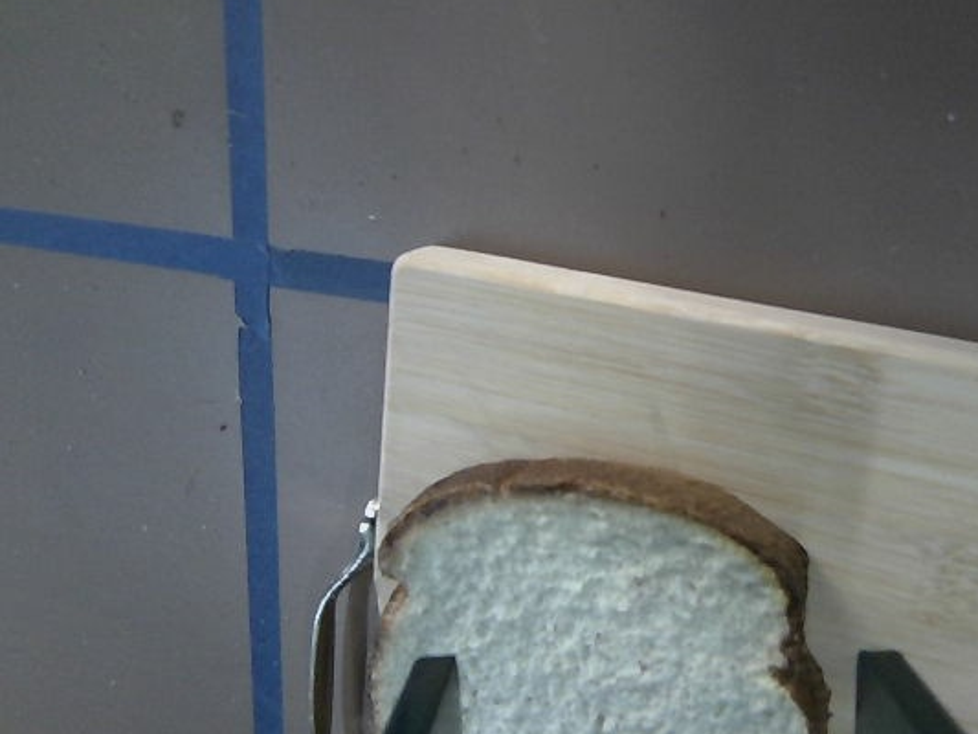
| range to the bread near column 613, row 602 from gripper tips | 20 mm |
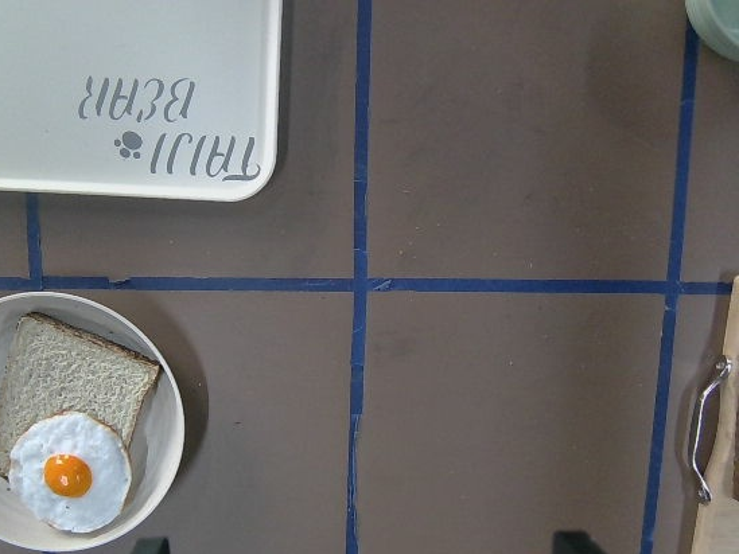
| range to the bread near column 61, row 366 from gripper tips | 360 mm |
